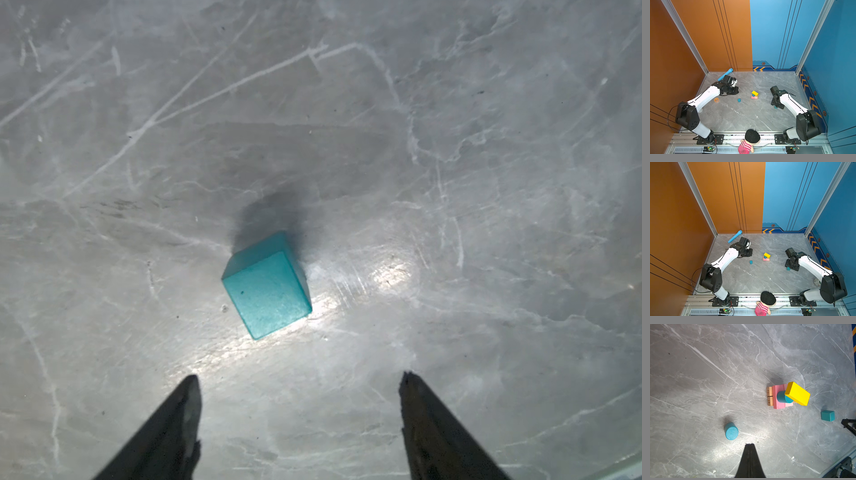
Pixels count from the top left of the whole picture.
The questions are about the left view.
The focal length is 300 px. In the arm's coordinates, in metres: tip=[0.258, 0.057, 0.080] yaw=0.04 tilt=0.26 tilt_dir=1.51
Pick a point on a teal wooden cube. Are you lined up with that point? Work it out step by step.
Teal wooden cube: at (268, 284)
Going straight down, the gripper lands at: (296, 322)
Gap right in the image ≈ -0.011 m
Gap up in the image ≈ 0.017 m
Image right, in the arm's axes = (cos(yaw), sin(yaw)) = (cos(0.04), sin(0.04)) = (0.999, 0.040)
Image up, in the arm's axes = (-sin(yaw), cos(yaw)) = (-0.040, 0.999)
Move = gap right × image right + gap up × image up = -0.011 × (0.999, 0.040) + 0.017 × (-0.040, 0.999) = (-0.012, 0.017) m
Goal = tip + move = (0.258, 0.057) + (-0.012, 0.017) = (0.246, 0.074) m
Distance to move = √((-0.012)² + 0.017²) = 0.021 m
Lined up (within 0.02 m)? 0.021 ≥ 0.02, so no
